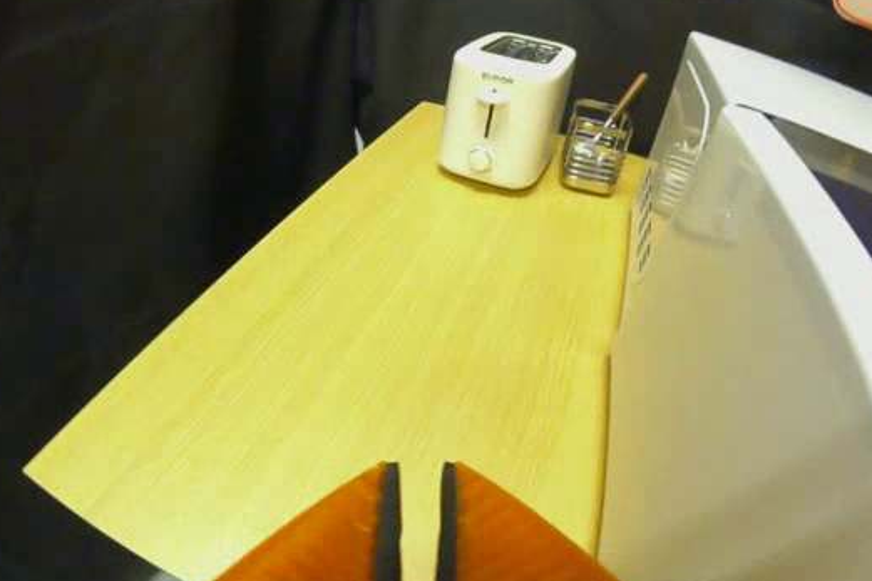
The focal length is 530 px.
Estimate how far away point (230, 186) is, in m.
0.642
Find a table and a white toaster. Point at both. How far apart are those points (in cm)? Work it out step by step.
Table: at (364, 349), depth ~ 38.3 cm
White toaster: at (502, 109), depth ~ 55.7 cm
Difference in the image plane ~ 28.2 cm
Depth difference = 55.7 - 38.3 = 17.4 cm
Straight-line distance = sqrt(difference in the image plane**2 + depth difference**2) = sqrt(28.2**2 + 17.4**2) = 33.1 cm
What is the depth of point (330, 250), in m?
0.477
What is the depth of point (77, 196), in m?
0.404
